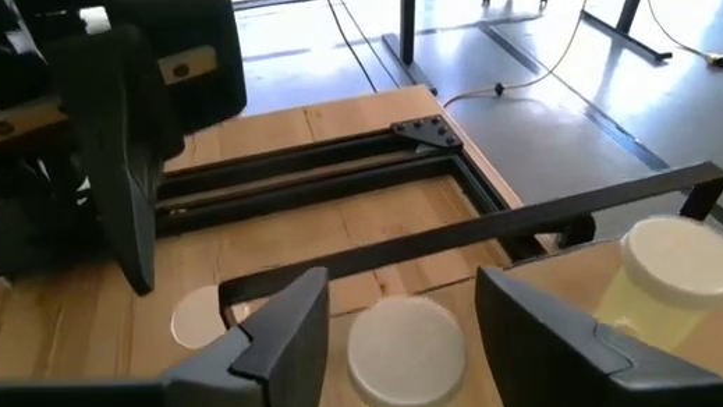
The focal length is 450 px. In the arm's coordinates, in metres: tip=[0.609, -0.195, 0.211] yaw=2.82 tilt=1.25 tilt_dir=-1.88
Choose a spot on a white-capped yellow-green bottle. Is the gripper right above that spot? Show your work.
White-capped yellow-green bottle: at (399, 372)
Spot straight below the gripper: (410, 286)
Offset right in the image ≈ -0.003 m
Offset up in the image ≈ -0.021 m
Image right, in the arm's axes = (cos(yaw), sin(yaw)) = (cos(2.82), sin(2.82)) = (-0.949, 0.316)
Image up, in the arm's axes = (-sin(yaw), cos(yaw)) = (-0.316, -0.949)
Move = offset right × image right + offset up × image up = -0.003 × (-0.949, 0.316) + (-0.021) × (-0.316, -0.949) = (0.009, 0.019) m
Goal = tip + move = (0.609, -0.195) + (0.009, 0.019) = (0.618, -0.176) m
Distance to move = √(0.009² + 0.019²) = 0.021 m
Lined up (within 0.02 m)? 0.021 ≥ 0.02, so no
